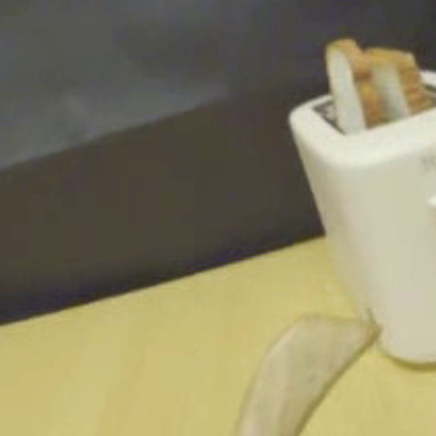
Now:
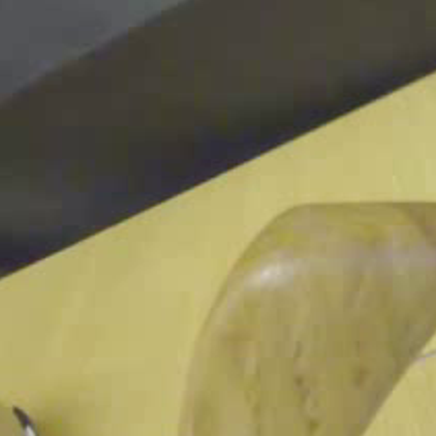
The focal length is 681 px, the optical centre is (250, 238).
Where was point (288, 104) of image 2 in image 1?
[16, 291]
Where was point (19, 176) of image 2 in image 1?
out of view
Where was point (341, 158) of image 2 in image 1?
[22, 357]
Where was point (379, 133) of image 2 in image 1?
[60, 341]
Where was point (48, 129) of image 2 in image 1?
out of view
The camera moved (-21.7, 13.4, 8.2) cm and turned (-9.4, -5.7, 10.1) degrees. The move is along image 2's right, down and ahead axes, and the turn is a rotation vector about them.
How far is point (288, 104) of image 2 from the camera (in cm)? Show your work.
Match in image 1: (16, 291)
Lens distortion: too large to triangulate
Depth by eye ≈ 65.9 cm
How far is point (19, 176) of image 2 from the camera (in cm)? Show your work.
Match in image 1: out of view, so can't triangulate
Depth by eye ≈ 75.6 cm
